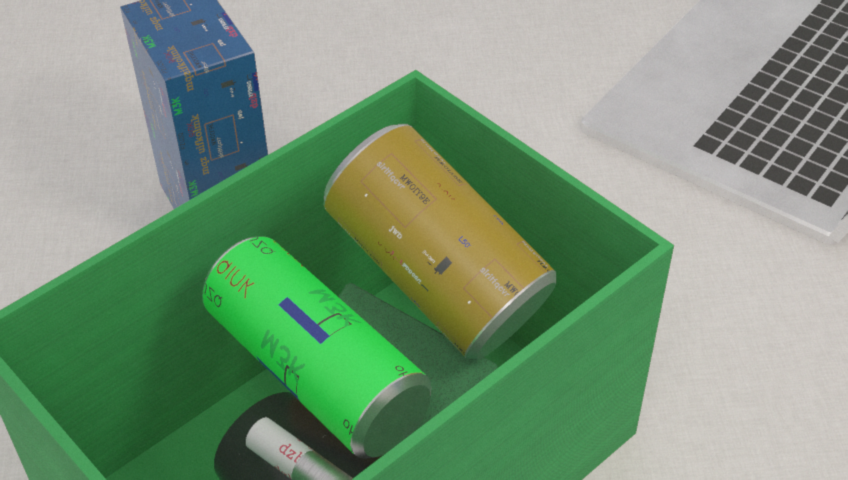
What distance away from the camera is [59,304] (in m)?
0.628

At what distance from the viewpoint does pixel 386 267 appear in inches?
25.61

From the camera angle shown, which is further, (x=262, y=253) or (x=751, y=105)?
(x=751, y=105)

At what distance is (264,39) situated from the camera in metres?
1.039

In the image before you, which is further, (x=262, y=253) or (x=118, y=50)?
(x=118, y=50)

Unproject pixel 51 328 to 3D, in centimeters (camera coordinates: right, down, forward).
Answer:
(-19.3, 4.6, 63.3)

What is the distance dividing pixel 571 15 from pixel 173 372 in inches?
20.18

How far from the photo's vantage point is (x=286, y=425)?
66.3 cm

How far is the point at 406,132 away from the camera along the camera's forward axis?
2.158ft

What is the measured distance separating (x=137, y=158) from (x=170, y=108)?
18.7 cm

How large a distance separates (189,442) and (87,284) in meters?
0.159

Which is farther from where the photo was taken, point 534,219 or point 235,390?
point 235,390

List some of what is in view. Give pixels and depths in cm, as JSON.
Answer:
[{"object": "can", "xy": [438, 240], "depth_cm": 62.9}]

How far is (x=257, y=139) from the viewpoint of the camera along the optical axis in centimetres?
81.3

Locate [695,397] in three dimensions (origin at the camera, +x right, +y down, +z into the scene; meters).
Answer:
(0.173, 0.100, 0.777)

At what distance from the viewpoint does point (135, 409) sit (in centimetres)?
71.9

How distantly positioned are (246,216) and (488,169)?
0.145 m

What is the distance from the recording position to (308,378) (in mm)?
611
